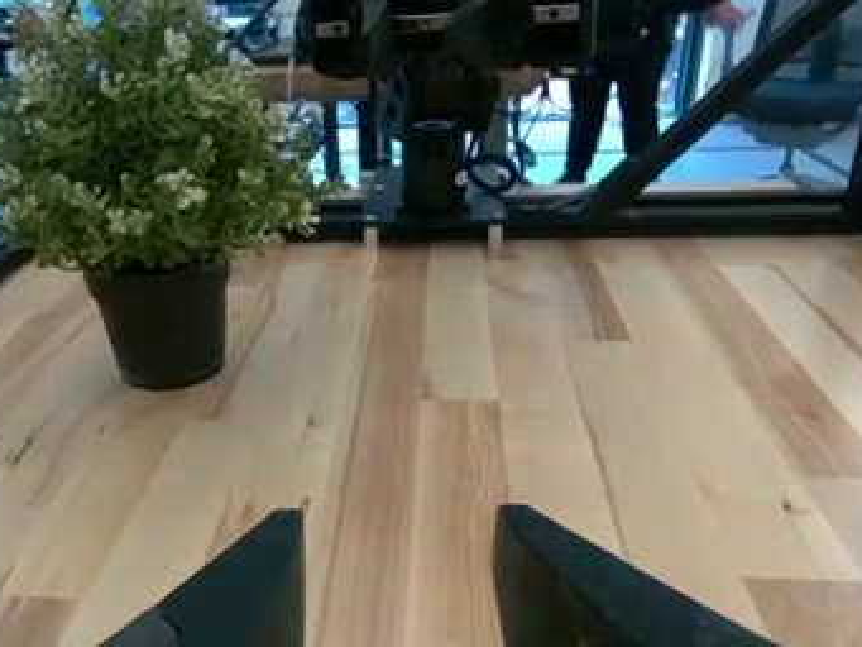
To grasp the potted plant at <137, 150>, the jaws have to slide left.
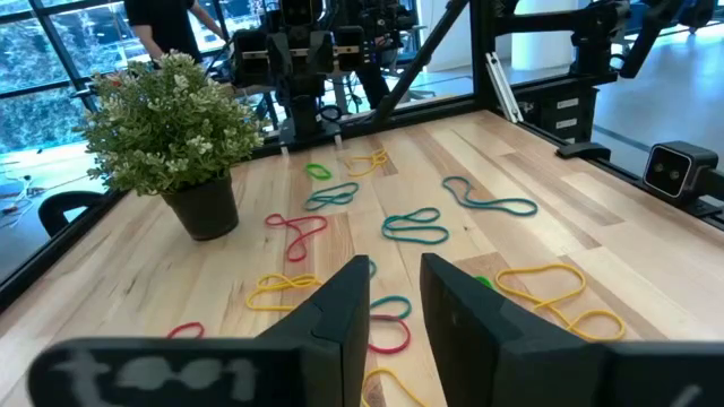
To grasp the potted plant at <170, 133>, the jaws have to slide left.
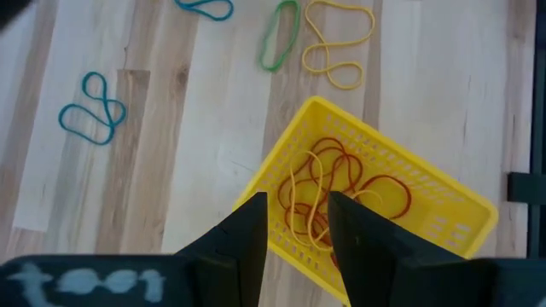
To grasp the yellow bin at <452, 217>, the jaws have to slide right.
